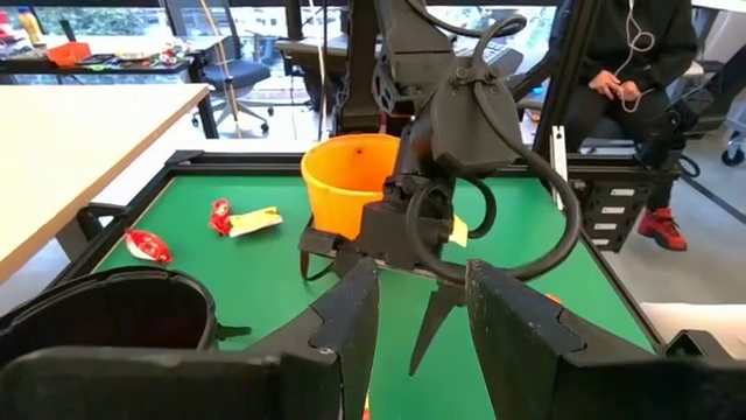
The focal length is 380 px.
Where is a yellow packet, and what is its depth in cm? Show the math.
Position in the image: (265, 217)
Edges: (231, 226), (280, 214)
Span in the image = √((280 - 231)² + (226 - 214)²) = 50 px
Actual span ≈ 7.6 cm
Depth = focal length × actual span / span in the image = 380 × 7.6 / 50 = 57.8 cm
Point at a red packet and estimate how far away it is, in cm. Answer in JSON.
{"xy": [146, 245], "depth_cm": 54.1}
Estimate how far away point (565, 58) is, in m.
0.605
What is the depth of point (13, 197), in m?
0.628
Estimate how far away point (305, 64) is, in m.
1.094
